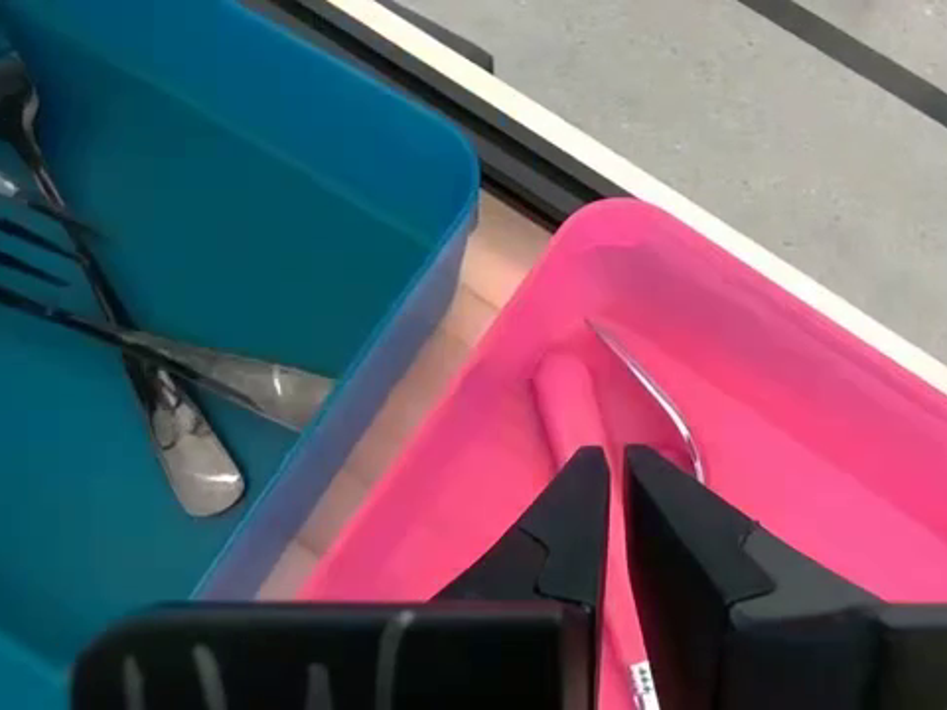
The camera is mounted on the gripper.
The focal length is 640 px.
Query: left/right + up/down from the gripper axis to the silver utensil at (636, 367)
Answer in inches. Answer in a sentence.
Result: In the gripper's frame, pointing the fingers straight at the silver utensil at (636, 367) calls for a shift of 0.5 inches to the right and 0.9 inches down.
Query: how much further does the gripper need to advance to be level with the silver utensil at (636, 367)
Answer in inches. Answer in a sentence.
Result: Moving straight along its axis, the tool tip reaches the level of the silver utensil at (636, 367) after 4.1 inches.
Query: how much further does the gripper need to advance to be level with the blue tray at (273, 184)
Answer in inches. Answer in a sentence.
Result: Moving straight along its axis, the tool tip reaches the level of the blue tray at (273, 184) after 5.3 inches.
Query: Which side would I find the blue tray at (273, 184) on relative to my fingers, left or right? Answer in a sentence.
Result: The side of the gripper that the blue tray at (273, 184) is on is the left.
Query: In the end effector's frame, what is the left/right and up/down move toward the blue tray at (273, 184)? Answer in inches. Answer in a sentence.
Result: The sideways and vertical offset from the gripper's axis to the blue tray at (273, 184) is 4.4 inches to the left and 1.3 inches up.
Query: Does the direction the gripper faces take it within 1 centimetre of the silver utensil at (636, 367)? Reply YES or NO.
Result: NO
